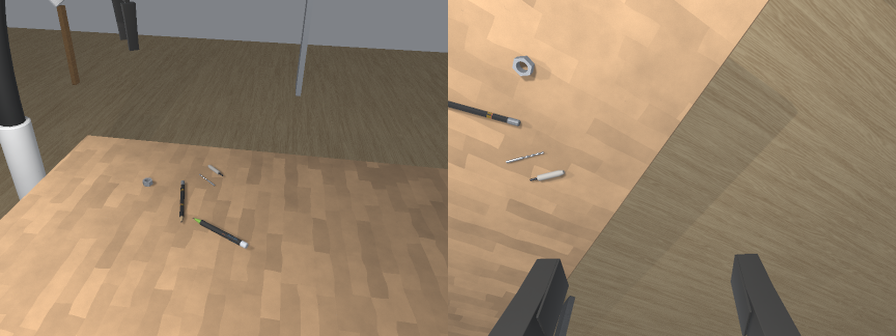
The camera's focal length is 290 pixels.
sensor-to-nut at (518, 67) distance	334 millimeters.
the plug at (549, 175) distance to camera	421 millimeters.
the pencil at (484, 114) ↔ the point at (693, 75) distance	262 millimeters.
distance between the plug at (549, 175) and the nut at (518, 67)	152 millimeters.
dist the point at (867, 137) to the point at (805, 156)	268 millimeters.
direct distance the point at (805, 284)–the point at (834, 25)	1587 millimeters.
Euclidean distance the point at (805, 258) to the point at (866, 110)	960 millimeters.
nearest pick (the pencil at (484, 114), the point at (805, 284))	The pencil at (484, 114).
